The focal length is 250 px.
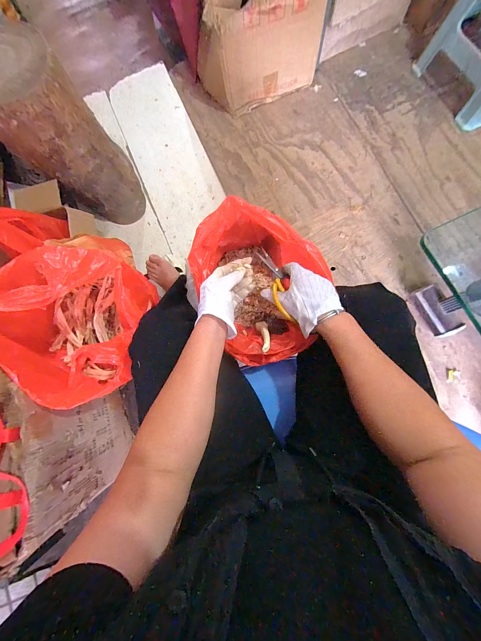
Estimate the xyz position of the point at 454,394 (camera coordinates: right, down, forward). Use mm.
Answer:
(671, 233, 779)

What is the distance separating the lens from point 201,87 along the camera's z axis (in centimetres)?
100.7

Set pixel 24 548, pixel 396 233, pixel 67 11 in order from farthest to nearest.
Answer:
pixel 67 11
pixel 396 233
pixel 24 548

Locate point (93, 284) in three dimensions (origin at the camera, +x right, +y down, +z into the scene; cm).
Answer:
(-35.4, -8.8, 59.6)

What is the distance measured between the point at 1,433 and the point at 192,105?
123.8 centimetres

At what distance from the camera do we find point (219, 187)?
3.130ft

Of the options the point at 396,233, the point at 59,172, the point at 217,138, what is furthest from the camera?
the point at 217,138

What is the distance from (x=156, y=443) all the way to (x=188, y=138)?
1.110m

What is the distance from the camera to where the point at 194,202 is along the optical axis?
3.079 feet

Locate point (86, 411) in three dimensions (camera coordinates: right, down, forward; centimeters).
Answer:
(-41.0, 24.1, 65.4)

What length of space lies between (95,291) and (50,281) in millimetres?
251

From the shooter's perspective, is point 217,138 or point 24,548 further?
point 217,138

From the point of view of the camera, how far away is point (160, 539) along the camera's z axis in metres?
0.247

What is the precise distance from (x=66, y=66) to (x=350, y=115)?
1.406m

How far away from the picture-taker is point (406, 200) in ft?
2.983

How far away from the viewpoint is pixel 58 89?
626mm

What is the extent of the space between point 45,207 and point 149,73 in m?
0.744

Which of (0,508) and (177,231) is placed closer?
(0,508)

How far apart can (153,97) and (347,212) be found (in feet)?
2.990

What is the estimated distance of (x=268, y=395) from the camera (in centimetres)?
53.2

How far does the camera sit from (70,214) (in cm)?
77.2

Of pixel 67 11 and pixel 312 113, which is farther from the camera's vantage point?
pixel 67 11

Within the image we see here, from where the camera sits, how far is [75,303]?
0.572 meters
